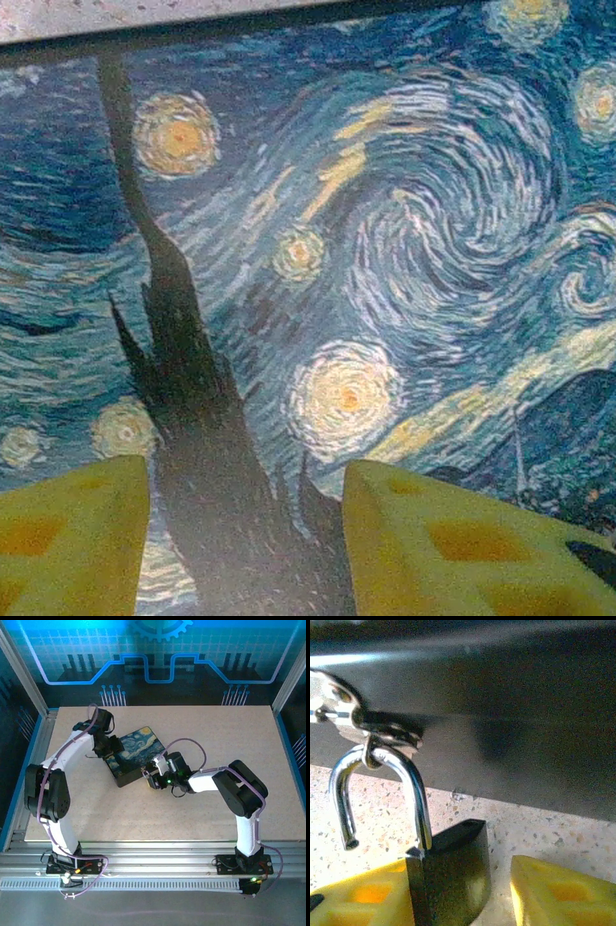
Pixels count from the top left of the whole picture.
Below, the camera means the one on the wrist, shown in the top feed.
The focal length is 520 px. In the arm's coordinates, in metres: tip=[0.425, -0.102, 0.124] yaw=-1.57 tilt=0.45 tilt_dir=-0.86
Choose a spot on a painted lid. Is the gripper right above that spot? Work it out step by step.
Painted lid: pixel (371, 230)
Where the gripper would land: (204, 426)
Gap right in the picture ~ 0.041 m
Gap up in the picture ~ 0.044 m
Picture right, in the arm's axes = (cos(yaw), sin(yaw)) = (cos(-1.57), sin(-1.57)) = (0.001, -1.000)
Picture up, in the arm's axes = (-sin(yaw), cos(yaw)) = (1.000, 0.001)
Move = gap right * picture right + gap up * picture up = 0.041 * (0.001, -1.000) + 0.044 * (1.000, 0.001) = (0.044, -0.041) m
New position = tip + move = (0.425, -0.102) + (0.044, -0.041) = (0.469, -0.143) m
Distance to move = sqrt(0.044**2 + (-0.041)**2) = 0.060 m
Lined up (within 0.02 m)? 0.060 >= 0.02, so no
